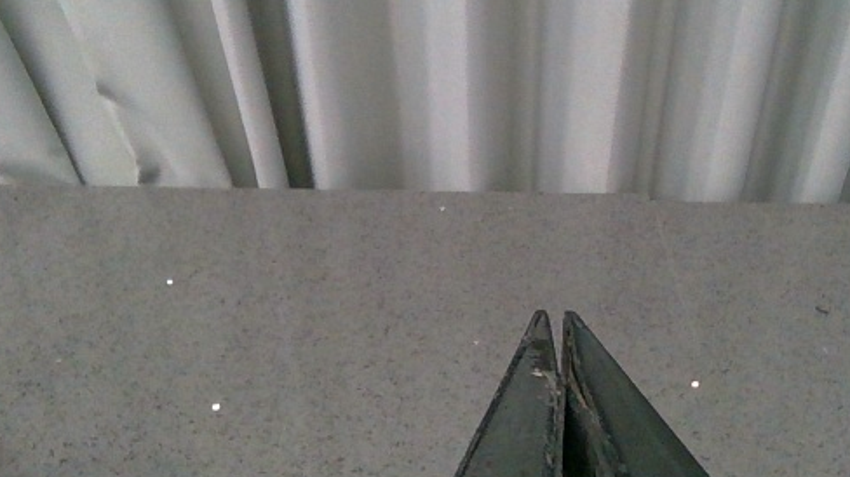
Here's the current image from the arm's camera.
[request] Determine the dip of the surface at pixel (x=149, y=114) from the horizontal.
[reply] 85 deg
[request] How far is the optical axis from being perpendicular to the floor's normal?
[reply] 36 deg
